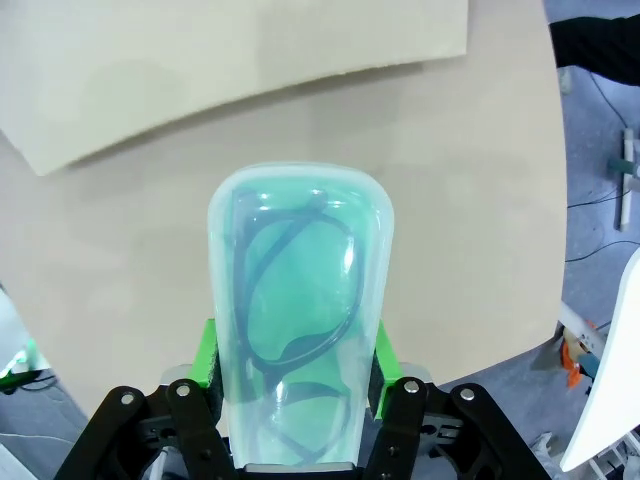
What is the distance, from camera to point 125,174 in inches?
10.11

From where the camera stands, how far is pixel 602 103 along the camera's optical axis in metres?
1.089

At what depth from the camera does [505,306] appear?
0.348m

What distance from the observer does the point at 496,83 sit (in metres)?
0.257

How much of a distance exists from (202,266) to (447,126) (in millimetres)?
234

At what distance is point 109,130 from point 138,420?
0.199m

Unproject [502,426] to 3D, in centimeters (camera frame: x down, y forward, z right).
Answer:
(5.2, 8.7, 5.3)

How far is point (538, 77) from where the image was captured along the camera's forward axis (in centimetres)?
25.7

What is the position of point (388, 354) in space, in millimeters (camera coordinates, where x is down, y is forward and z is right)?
(40, 131, 26)

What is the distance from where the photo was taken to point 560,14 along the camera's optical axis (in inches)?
40.84

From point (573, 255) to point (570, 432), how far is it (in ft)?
5.292

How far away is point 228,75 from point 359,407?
7.77 inches

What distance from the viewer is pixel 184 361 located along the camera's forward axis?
13.11 inches

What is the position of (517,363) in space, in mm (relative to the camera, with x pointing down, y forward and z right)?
(575, 1541, 972)

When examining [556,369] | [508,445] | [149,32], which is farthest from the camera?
[556,369]

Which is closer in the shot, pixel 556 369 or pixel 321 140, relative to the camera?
pixel 321 140

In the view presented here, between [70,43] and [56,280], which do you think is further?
[56,280]

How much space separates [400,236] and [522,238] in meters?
0.131

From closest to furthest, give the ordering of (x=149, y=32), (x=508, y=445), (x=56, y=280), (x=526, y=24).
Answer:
(x=508, y=445) < (x=149, y=32) < (x=526, y=24) < (x=56, y=280)

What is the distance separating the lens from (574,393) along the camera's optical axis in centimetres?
173.9

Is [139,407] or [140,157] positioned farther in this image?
[140,157]

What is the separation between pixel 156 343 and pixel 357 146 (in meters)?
0.261

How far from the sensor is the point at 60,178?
250 mm
